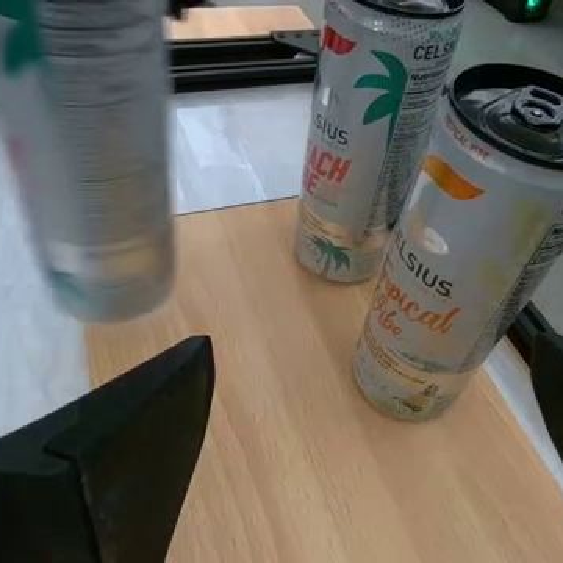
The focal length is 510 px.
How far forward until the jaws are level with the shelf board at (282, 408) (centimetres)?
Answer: about 11.5 cm
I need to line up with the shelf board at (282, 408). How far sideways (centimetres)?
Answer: 3.2 cm to the left
